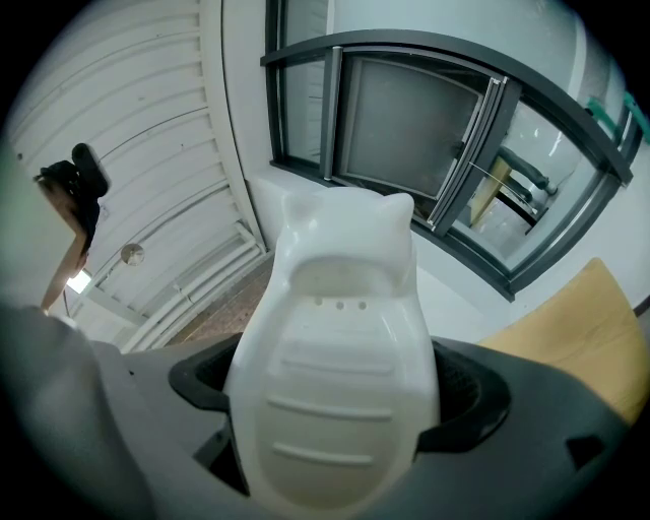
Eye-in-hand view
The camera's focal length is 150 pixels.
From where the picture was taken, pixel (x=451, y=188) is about 0.60 metres away.
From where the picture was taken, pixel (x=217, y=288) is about 1.62 metres away.
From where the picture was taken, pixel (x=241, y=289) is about 1.80 metres away.
